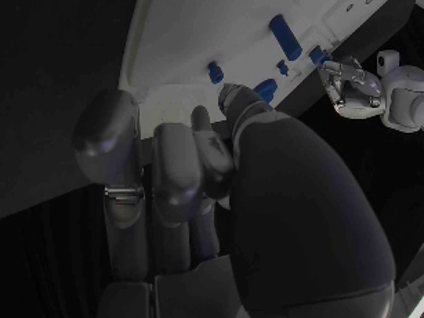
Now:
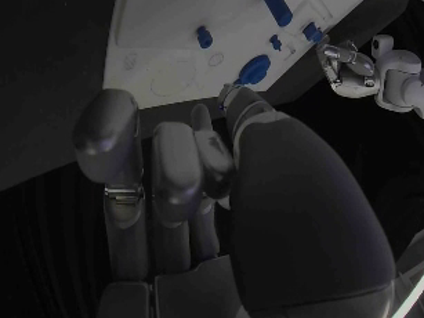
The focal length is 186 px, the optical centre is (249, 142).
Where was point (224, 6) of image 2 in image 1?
[234, 41]
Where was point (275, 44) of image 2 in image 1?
[282, 70]
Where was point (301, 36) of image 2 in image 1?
[307, 59]
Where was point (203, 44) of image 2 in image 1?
[214, 80]
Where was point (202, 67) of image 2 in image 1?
[212, 99]
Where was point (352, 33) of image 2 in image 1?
[355, 49]
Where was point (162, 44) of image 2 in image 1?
[173, 81]
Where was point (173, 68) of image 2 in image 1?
[183, 99]
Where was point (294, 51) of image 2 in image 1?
[300, 73]
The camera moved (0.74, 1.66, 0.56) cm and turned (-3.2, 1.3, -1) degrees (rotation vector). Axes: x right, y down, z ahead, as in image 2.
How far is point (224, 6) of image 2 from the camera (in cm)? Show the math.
Same point in image 1: (234, 41)
Lens distortion: too large to triangulate
Estimated depth ≈ 15.5 cm
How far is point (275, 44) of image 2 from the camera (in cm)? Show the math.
Same point in image 1: (282, 70)
Lens distortion: too large to triangulate
Estimated depth ≈ 27.8 cm
